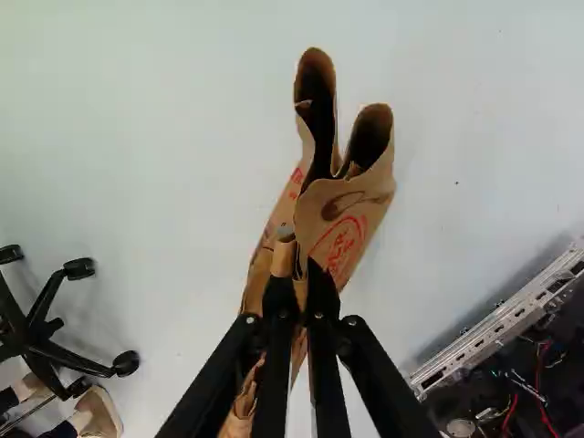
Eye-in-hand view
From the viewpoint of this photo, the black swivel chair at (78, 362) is 70 cm away.
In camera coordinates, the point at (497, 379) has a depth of 42 cm.
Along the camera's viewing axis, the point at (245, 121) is 52 cm out.
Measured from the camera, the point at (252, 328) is 12 cm away.
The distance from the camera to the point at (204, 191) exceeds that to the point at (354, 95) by 12 cm.
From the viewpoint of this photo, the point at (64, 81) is 59 cm away.
